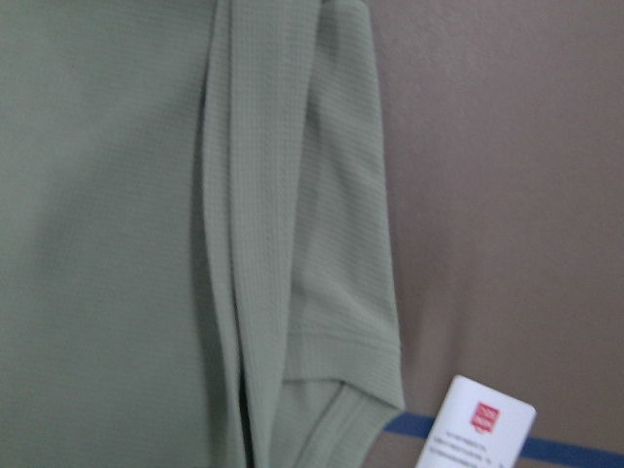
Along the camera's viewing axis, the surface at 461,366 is 20 cm out.
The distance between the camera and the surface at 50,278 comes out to 18 cm.
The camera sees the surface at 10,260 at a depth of 17 cm.
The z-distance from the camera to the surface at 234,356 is 18 cm.
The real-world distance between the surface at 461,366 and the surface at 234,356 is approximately 10 cm.
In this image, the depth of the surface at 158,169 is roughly 18 cm.
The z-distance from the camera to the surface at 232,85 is 18 cm.
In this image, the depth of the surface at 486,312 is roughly 20 cm.
